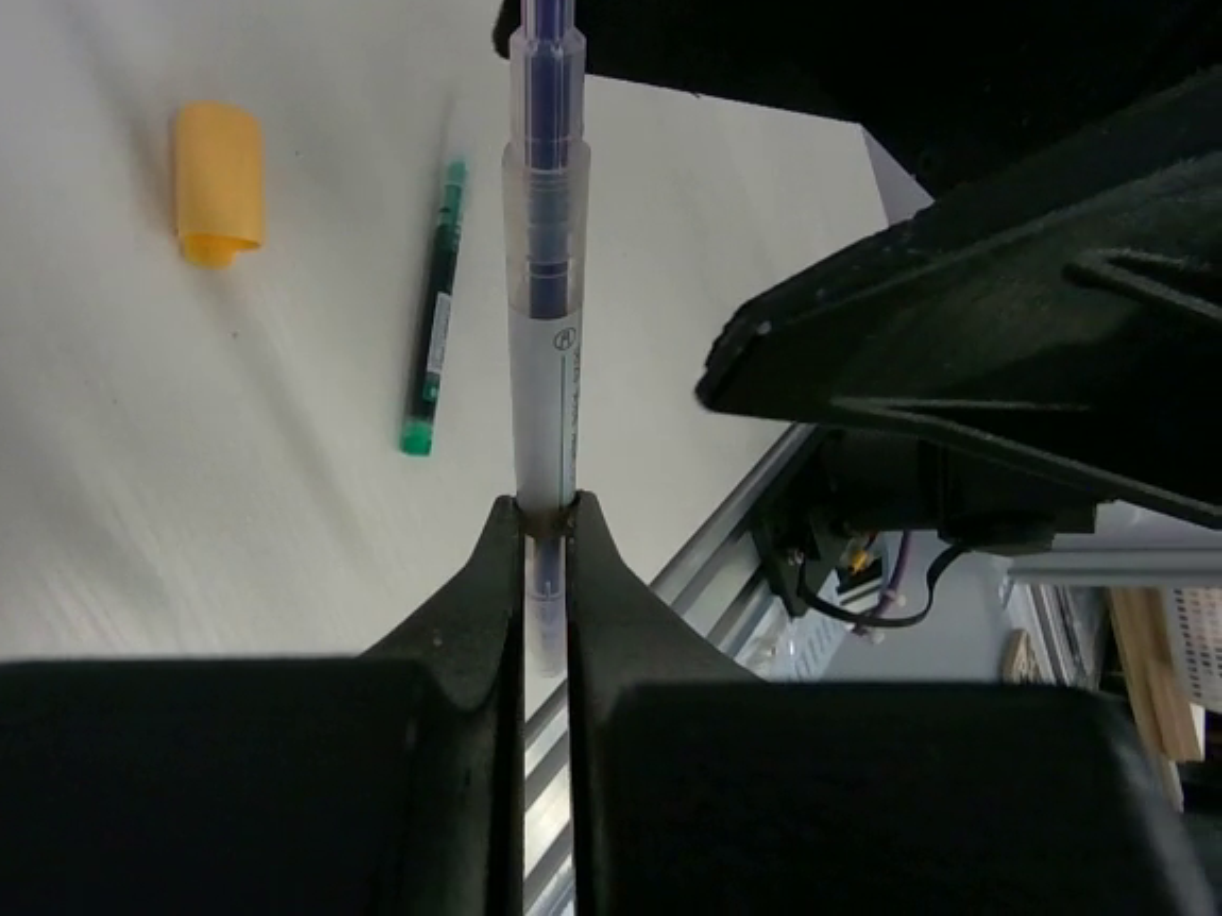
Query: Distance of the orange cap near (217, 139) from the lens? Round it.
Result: 0.23 m
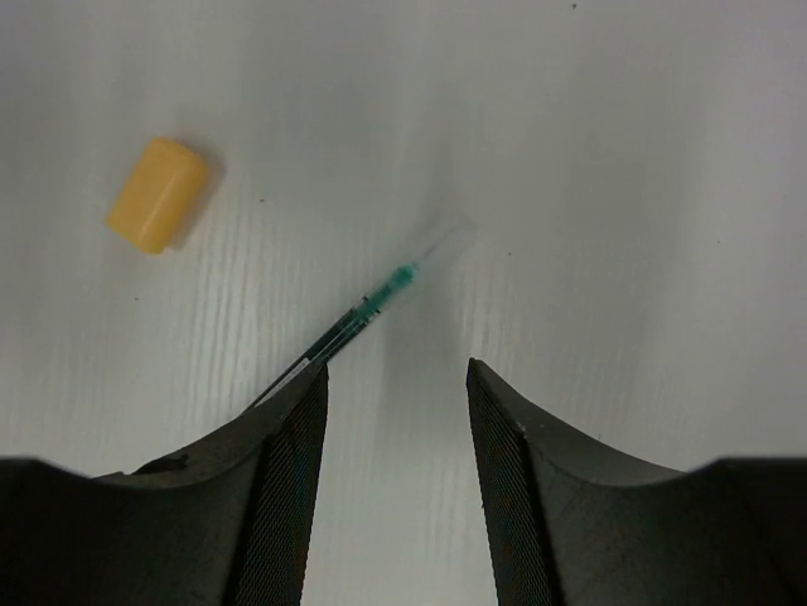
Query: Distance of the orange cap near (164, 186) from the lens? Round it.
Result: 0.18 m
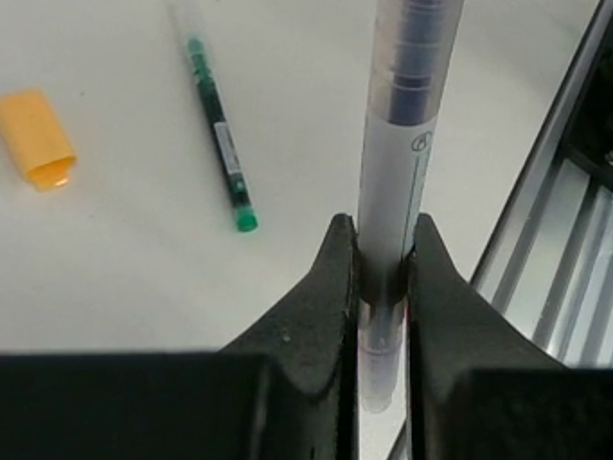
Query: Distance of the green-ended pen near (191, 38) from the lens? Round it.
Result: 0.39 m
